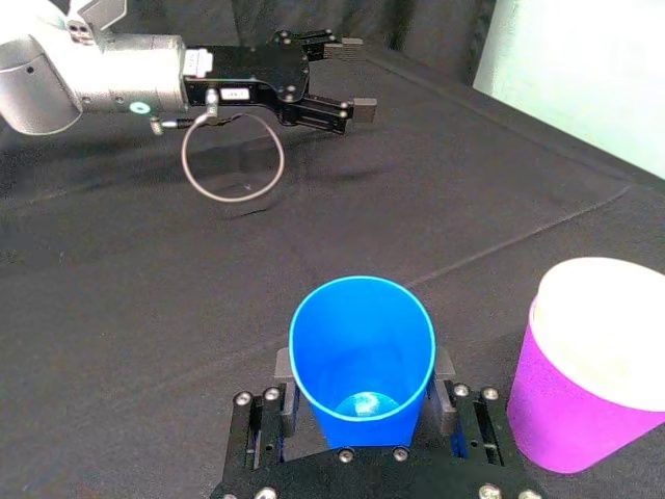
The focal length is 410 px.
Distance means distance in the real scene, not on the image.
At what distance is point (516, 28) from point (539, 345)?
2.727 ft

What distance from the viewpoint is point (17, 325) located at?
277mm

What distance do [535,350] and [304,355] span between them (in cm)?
9.5

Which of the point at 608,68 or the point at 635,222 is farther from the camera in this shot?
the point at 608,68

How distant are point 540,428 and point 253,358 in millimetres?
161

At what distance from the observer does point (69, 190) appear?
40.3cm

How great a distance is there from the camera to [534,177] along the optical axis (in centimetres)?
39.6

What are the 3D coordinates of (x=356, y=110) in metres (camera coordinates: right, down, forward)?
(0.016, -0.113, 0.317)

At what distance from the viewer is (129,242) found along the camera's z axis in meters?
0.341

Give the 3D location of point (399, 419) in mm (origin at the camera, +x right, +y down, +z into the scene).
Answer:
(24, 62, 155)

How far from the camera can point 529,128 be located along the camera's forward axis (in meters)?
0.474

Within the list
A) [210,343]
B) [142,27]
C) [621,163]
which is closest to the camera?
[210,343]

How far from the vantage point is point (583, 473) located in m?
0.197

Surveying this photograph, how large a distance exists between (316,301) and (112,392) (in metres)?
0.149

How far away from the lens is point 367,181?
1.311ft

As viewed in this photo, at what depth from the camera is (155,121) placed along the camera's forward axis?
13.91 inches

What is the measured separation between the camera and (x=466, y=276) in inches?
11.84

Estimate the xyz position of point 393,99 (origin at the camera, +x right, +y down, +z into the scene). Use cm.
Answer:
(7.6, -21.1, 54.8)

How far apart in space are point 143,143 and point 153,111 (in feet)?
0.576

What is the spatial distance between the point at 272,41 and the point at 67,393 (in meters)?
0.295

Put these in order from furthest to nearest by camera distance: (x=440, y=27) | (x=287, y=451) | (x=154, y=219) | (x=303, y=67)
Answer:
1. (x=440, y=27)
2. (x=154, y=219)
3. (x=303, y=67)
4. (x=287, y=451)

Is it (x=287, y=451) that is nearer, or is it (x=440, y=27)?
(x=287, y=451)

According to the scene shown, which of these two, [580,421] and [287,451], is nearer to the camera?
[580,421]
